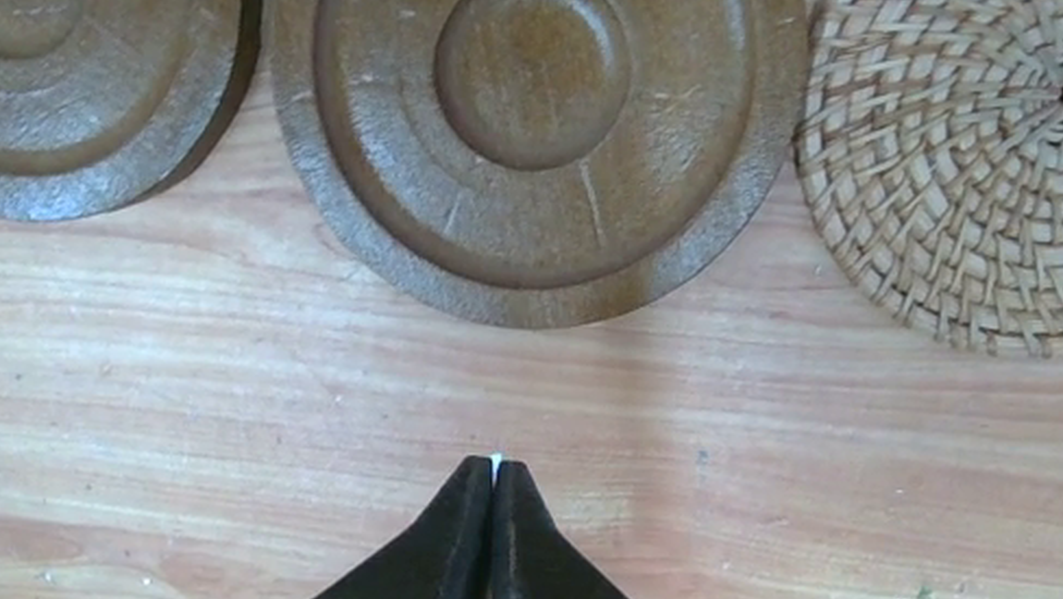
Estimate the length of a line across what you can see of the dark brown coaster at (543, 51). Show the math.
Actual size ≈ 10.8 cm
Opposite edges: (277, 90), (802, 90)
Apparent size = 802 - 277 = 525 px
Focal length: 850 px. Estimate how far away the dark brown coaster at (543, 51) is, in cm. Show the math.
Distance from the camera = focal length · actual size / apparent size = 850 · 10.8 / 525 = 17.5 cm
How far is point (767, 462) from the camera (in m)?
0.20
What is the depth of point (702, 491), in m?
0.21
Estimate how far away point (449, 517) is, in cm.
11.3
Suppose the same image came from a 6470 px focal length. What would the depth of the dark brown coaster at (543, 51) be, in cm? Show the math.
Distance from the camera = focal length · actual size / apparent size = 6470 · 10.8 / 525 = 133.1 cm
